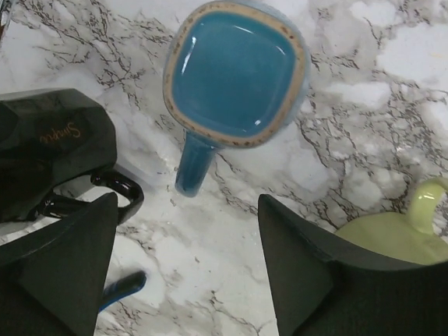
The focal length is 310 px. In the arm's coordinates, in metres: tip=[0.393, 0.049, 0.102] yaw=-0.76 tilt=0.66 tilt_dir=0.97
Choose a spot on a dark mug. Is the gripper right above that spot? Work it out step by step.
Dark mug: at (19, 144)
Where the gripper would land: (193, 189)
Gap right in the image ≈ -0.086 m
Gap up in the image ≈ 0.026 m
Image right, in the arm's axes = (cos(yaw), sin(yaw)) = (cos(-0.76), sin(-0.76)) = (0.725, -0.689)
Image up, in the arm's axes = (-sin(yaw), cos(yaw)) = (0.689, 0.725)
Move = gap right × image right + gap up × image up = -0.086 × (0.725, -0.689) + 0.026 × (0.689, 0.725) = (-0.044, 0.078) m
Goal = tip + move = (0.393, 0.049) + (-0.044, 0.078) = (0.349, 0.127) m
Length of the move = √((-0.044)² + 0.078²) = 0.090 m
Lined up (within 0.02 m)? 0.090 ≥ 0.02, so no
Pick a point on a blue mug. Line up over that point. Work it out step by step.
Blue mug: at (238, 68)
Where the gripper would land: (193, 189)
Gap right in the image ≈ 0.023 m
Gap up in the image ≈ 0.060 m
Image right, in the arm's axes = (cos(yaw), sin(yaw)) = (cos(-0.76), sin(-0.76)) = (0.725, -0.689)
Image up, in the arm's axes = (-sin(yaw), cos(yaw)) = (0.689, 0.725)
Move = gap right × image right + gap up × image up = 0.023 × (0.725, -0.689) + 0.060 × (0.689, 0.725) = (0.058, 0.028) m
Goal = tip + move = (0.393, 0.049) + (0.058, 0.028) = (0.451, 0.077) m
Length of the move = √(0.058² + 0.028²) = 0.064 m
Lined up before the move (within 0.02 m)? 0.064 ≥ 0.02, so no
